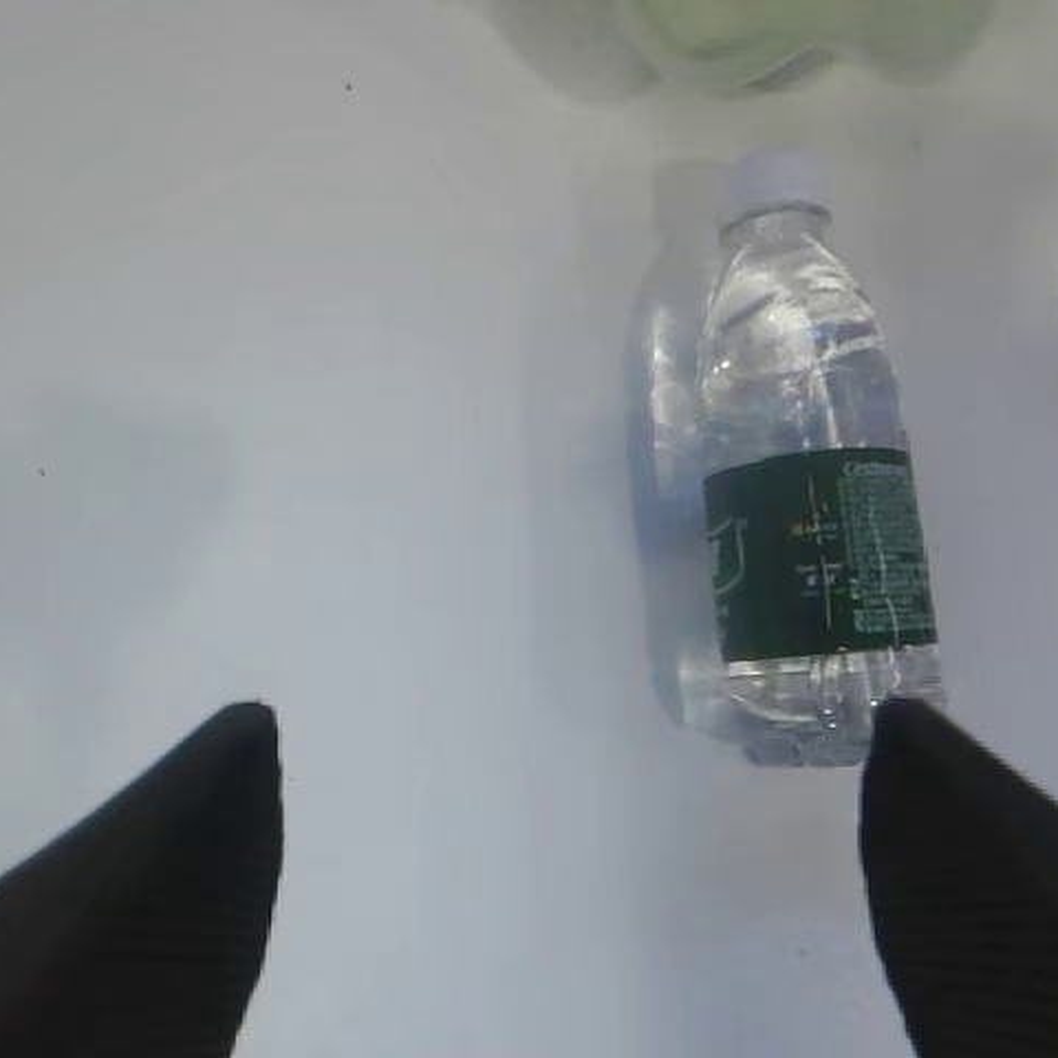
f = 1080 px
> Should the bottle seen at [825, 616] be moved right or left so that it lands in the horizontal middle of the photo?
left
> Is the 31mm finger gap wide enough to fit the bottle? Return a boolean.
false
